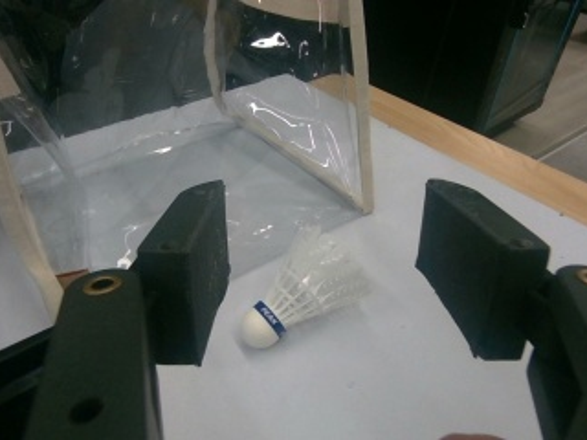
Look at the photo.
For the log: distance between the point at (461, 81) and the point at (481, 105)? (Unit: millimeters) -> 135 mm
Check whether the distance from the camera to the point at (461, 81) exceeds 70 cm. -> yes
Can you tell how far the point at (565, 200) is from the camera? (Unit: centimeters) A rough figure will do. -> 39 cm
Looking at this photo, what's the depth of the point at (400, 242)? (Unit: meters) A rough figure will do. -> 0.32 m
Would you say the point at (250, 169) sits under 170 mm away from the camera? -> no
